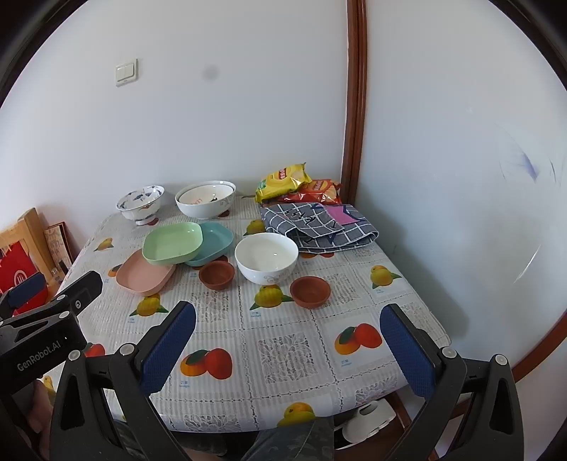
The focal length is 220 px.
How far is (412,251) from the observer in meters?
0.573

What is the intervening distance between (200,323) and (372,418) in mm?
649

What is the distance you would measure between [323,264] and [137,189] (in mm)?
689

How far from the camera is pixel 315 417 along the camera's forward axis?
0.767ft

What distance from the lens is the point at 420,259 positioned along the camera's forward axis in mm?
541

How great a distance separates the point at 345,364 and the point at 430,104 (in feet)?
2.005

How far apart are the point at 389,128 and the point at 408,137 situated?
91 mm

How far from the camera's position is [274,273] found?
375mm

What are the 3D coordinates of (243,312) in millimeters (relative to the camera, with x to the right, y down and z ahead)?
(-79, 125, 365)

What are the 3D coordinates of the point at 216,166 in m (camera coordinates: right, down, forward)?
(-0.254, -0.269, 0.714)

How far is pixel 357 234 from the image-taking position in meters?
0.515

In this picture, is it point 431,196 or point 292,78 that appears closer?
point 431,196

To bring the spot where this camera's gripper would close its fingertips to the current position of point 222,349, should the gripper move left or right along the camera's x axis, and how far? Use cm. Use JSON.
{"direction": "left", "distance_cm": 10.5}

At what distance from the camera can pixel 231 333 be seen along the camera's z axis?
330mm

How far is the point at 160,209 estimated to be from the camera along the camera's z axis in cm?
68.7

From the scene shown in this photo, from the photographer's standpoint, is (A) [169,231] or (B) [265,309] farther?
(A) [169,231]

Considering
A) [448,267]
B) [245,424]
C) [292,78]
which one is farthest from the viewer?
[292,78]

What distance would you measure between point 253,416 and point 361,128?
0.865 metres

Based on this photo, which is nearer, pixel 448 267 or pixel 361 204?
pixel 448 267

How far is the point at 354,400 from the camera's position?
9.66 inches

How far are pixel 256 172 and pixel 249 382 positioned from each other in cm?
68.0

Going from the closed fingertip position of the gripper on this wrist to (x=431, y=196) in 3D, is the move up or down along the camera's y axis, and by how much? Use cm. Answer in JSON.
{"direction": "up", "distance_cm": 15.5}

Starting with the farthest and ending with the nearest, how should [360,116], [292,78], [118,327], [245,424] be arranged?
1. [360,116]
2. [292,78]
3. [118,327]
4. [245,424]

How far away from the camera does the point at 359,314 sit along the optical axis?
36.8 cm

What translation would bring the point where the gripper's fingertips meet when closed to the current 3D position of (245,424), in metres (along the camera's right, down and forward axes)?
(-0.058, 0.209, 0.084)

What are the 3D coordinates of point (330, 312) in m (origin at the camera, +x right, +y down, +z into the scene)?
(0.075, 0.126, 0.373)

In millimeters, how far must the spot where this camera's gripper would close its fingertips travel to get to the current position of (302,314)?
258
